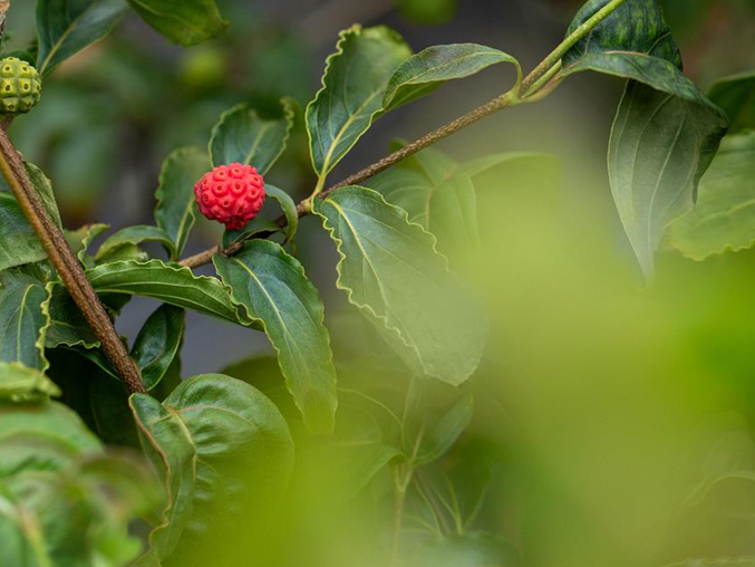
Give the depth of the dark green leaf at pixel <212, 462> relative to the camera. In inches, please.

about 16.1 in

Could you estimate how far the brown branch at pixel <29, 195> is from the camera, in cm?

about 39.2 cm

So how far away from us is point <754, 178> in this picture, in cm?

about 48.6 cm

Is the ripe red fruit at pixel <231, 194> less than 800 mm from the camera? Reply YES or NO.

YES

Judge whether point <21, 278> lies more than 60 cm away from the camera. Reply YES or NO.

NO

